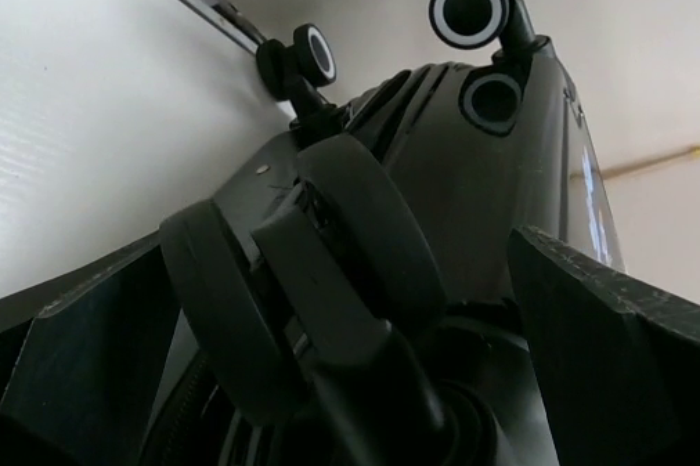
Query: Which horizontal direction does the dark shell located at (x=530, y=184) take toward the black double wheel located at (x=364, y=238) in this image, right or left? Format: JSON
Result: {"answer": "left"}
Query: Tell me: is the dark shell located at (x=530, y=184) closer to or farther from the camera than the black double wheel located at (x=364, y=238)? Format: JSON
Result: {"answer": "farther"}
